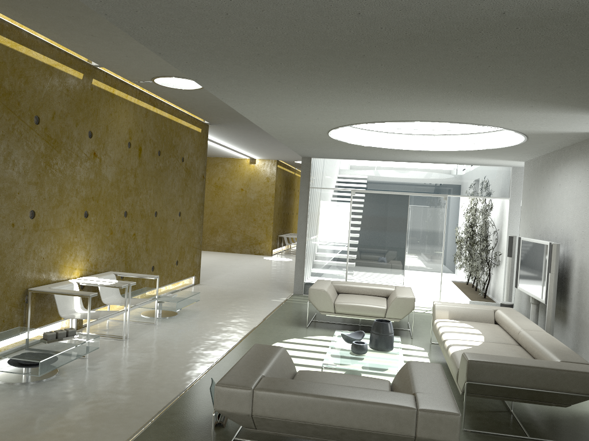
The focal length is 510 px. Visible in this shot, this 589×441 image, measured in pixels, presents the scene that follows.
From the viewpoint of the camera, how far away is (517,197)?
9.32 m

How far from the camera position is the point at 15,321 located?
5262 millimetres

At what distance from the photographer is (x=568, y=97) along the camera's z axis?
403cm

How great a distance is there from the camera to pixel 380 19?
2.66m

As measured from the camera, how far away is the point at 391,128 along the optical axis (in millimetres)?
7680

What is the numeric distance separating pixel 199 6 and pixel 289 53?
83 centimetres

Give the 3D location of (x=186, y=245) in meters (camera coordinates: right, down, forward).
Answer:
(-2.07, 0.48, 9.77)

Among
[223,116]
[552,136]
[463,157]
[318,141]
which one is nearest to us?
[552,136]

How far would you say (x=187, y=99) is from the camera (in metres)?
8.07

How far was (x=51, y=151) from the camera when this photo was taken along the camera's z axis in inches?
222

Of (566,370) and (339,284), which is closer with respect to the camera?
(566,370)

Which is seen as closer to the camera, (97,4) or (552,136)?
(97,4)

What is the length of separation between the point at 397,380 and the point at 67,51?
4.95 metres

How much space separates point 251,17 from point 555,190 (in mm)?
5634

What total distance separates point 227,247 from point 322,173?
8483mm

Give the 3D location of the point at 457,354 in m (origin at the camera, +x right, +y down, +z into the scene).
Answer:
(1.53, 1.25, 4.78)

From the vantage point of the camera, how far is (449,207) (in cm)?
1542

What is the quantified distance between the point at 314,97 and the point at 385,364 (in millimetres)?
2677

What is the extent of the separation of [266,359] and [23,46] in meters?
3.99

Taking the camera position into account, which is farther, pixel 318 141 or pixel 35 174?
pixel 318 141

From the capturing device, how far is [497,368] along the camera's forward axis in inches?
158

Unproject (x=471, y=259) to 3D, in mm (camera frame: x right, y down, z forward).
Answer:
(3788, 844, 10925)

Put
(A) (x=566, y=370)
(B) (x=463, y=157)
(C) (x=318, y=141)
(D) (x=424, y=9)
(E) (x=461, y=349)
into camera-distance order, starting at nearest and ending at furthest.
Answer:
(D) (x=424, y=9) → (A) (x=566, y=370) → (E) (x=461, y=349) → (C) (x=318, y=141) → (B) (x=463, y=157)
